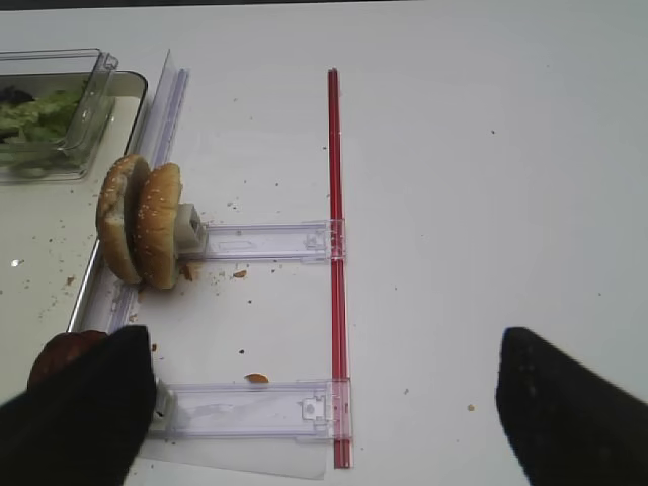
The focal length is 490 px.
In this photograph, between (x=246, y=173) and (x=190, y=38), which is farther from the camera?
(x=190, y=38)

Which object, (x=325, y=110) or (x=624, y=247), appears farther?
(x=325, y=110)

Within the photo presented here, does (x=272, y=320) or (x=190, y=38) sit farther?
(x=190, y=38)

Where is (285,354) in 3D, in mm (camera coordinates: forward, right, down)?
(341, -29, 88)

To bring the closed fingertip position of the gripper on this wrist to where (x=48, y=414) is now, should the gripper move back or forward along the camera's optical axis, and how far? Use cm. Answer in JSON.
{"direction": "back", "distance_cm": 4.1}

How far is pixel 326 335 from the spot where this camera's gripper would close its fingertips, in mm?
232

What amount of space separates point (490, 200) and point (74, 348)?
324 mm

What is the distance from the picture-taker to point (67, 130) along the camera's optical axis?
1.410ft

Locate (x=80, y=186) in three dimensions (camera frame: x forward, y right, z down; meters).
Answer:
(0.435, -0.215, -0.036)

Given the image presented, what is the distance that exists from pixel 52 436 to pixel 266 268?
0.303 metres

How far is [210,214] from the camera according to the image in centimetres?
41.3

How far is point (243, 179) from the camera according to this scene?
1.427 ft

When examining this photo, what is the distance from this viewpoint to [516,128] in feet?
1.532

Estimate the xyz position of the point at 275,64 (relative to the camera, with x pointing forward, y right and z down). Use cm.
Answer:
(53.4, -5.5, -17.6)

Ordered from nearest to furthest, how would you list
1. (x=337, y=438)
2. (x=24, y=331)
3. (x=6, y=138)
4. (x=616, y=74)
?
(x=337, y=438) → (x=24, y=331) → (x=6, y=138) → (x=616, y=74)

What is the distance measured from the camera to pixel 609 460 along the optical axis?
0.250 feet

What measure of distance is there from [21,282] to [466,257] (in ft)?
1.115

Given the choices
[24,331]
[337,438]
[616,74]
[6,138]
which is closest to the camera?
[337,438]

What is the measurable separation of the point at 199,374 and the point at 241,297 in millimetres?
61

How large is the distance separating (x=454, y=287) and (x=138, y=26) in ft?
1.545

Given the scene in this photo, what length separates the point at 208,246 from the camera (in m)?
0.391

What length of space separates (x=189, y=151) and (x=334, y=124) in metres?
0.139

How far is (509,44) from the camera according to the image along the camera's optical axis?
54.4 centimetres

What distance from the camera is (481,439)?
30.5cm

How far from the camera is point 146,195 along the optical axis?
326mm

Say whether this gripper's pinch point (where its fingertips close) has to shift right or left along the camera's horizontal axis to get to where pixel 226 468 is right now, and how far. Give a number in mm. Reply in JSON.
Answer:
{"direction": "left", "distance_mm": 60}

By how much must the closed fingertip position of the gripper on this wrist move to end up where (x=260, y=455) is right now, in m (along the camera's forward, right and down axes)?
(0.184, -0.040, 0.106)
